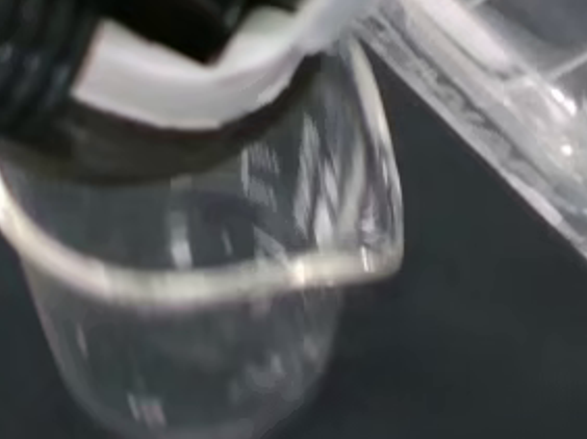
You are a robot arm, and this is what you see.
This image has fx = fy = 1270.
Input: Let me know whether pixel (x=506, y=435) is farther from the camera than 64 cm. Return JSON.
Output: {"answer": false}
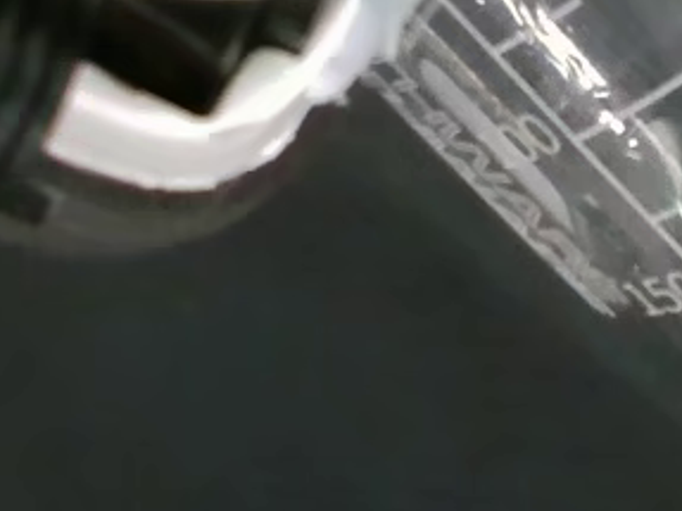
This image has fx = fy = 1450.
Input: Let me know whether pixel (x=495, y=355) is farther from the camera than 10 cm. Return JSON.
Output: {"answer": true}
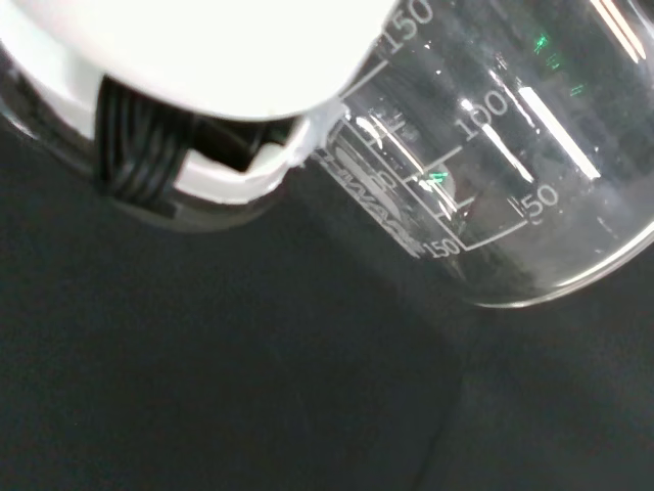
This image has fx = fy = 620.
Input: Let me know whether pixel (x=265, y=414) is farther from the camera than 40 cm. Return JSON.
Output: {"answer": false}
